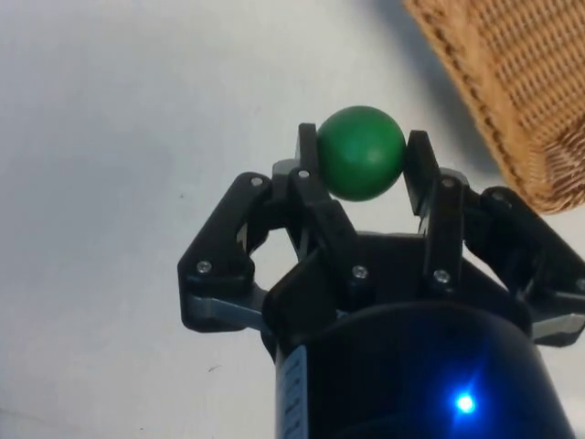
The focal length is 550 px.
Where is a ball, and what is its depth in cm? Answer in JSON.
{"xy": [360, 141], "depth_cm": 20.8}
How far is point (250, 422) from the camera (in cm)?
65.6
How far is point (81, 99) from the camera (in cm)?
41.1
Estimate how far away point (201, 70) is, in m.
0.406
